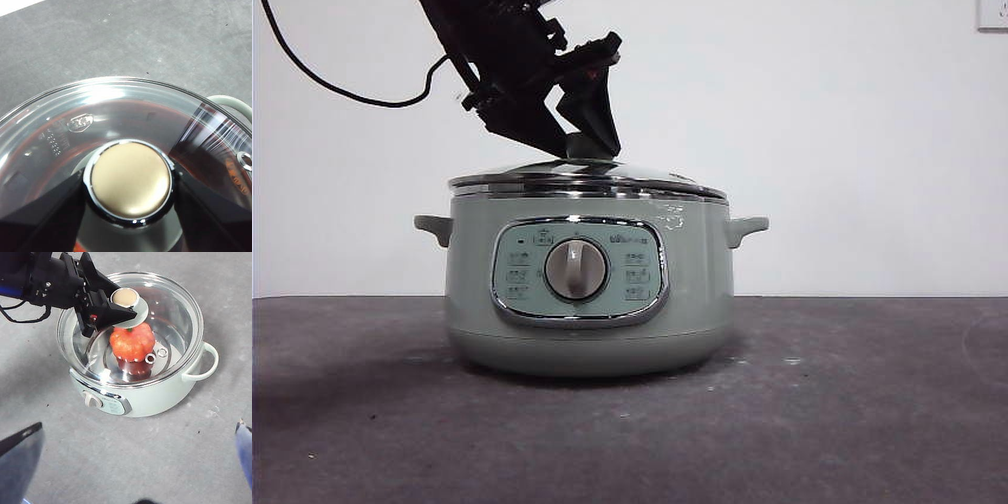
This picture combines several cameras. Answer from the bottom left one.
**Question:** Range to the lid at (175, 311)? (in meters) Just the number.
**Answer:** 0.511

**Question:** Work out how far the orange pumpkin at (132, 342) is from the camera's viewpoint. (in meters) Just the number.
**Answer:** 0.481

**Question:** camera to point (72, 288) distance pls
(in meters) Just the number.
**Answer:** 0.375

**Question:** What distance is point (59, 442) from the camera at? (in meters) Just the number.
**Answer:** 0.518

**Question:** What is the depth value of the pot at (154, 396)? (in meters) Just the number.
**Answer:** 0.431

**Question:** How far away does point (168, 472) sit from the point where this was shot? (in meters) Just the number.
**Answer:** 0.464

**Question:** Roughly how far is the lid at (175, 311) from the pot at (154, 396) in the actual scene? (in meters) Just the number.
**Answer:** 0.182

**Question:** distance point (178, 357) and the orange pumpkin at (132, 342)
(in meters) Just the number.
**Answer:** 0.109

